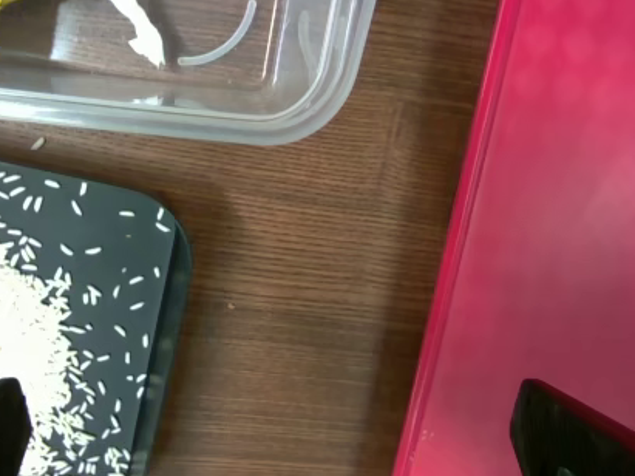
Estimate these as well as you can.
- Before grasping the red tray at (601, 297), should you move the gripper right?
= Yes
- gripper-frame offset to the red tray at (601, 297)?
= 15.9 cm right, 6.4 cm down, 13.2 cm forward
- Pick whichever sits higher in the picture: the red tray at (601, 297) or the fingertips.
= The red tray at (601, 297)
